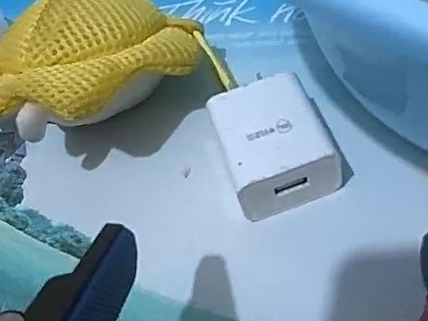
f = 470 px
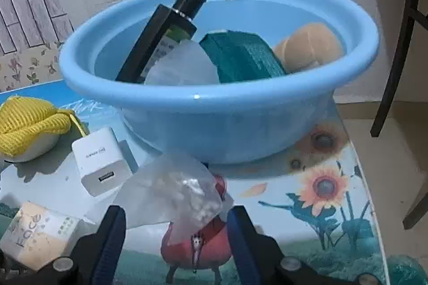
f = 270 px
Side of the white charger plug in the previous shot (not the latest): right.
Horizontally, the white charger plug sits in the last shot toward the left.
